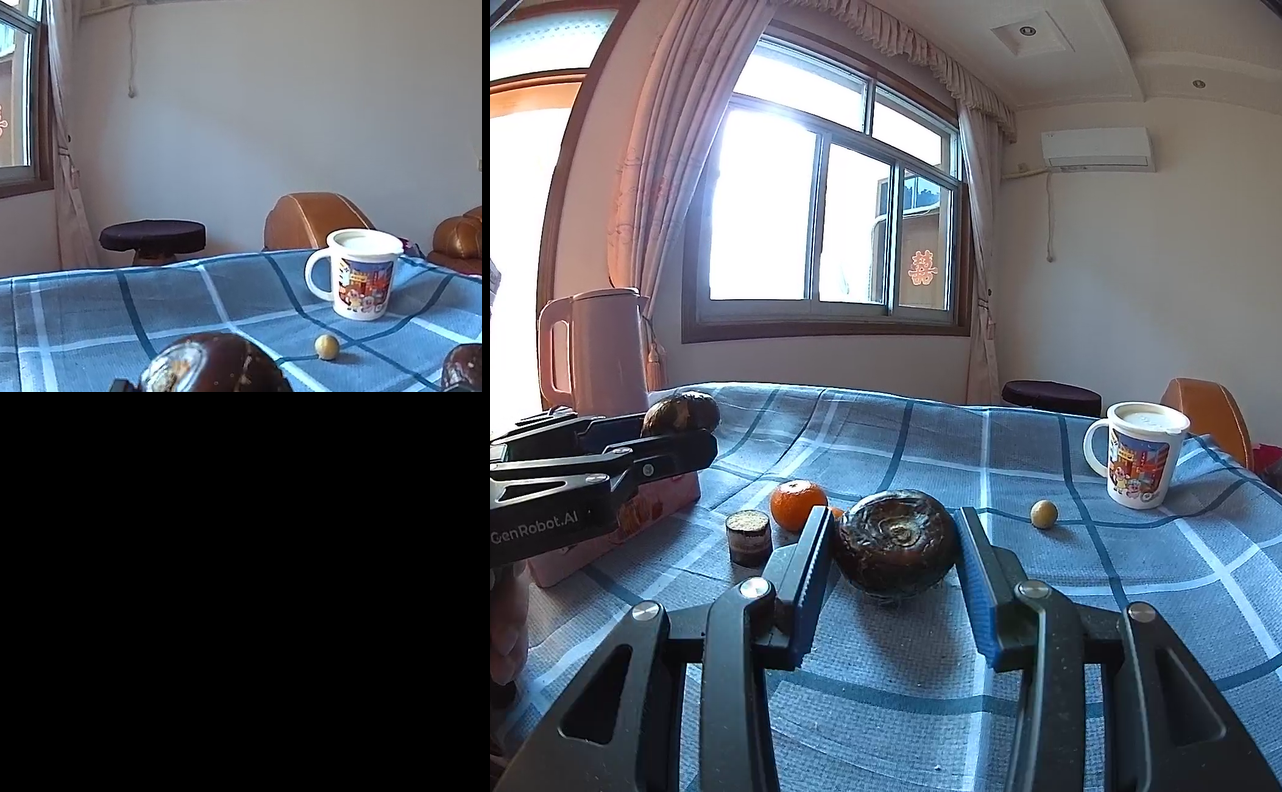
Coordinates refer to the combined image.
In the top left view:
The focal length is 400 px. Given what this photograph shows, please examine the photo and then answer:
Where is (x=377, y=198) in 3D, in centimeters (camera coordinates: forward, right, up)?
(259.4, 92.8, 1.7)

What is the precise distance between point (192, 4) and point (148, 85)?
0.669 metres

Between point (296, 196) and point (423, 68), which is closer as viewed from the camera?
point (296, 196)

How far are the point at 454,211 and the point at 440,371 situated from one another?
8.673 ft

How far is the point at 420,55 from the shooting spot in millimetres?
2519

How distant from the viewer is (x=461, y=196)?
8.477ft

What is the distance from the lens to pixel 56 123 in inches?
88.13

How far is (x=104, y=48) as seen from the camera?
8.248 feet

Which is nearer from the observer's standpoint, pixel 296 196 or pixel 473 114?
pixel 296 196

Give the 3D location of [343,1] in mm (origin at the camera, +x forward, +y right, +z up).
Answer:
(2502, 739, 1411)

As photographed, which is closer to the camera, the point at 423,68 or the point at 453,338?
the point at 453,338

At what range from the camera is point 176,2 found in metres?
2.503

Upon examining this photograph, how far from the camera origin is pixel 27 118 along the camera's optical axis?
6.840 feet

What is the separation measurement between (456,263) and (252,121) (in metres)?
1.563

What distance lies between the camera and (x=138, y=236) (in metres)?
2.042

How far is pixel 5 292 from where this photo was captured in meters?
0.374

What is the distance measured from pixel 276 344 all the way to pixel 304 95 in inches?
92.46
